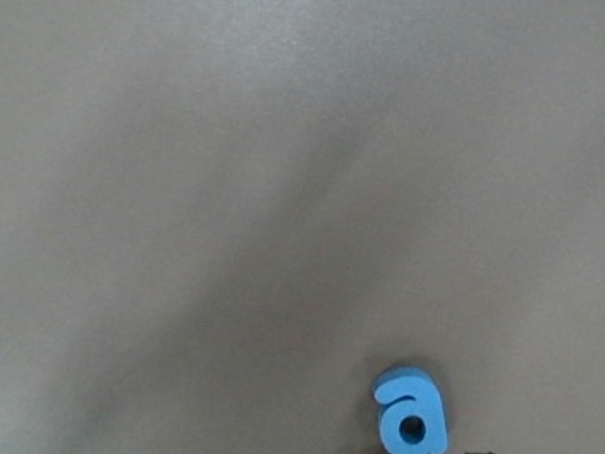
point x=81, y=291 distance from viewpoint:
9.1 in.
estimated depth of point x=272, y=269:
9.2 in.
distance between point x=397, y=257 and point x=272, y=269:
1.7 in.
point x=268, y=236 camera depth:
9.1 in.
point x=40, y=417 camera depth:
9.5 in.
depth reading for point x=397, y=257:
9.2 in.
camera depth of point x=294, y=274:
9.2 in.
